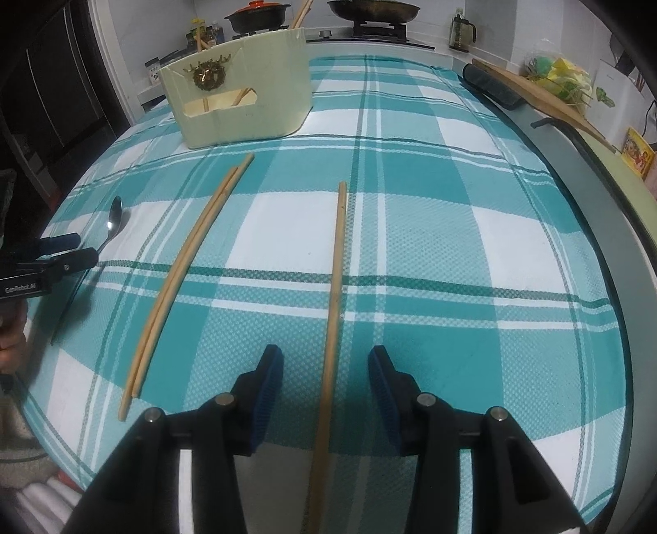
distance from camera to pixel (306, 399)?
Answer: Pixel (306, 399) sits about 0.115 meters away.
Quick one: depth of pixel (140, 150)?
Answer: About 0.300 meters.
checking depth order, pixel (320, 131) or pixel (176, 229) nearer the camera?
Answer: Pixel (176, 229) is in front.
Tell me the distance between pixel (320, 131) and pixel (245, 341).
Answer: Straight line: 0.229 meters.
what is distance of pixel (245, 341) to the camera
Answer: Its depth is about 0.133 meters.
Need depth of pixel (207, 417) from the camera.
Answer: About 0.067 meters from the camera.
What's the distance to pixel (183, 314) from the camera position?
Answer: Somewhere near 0.143 meters.
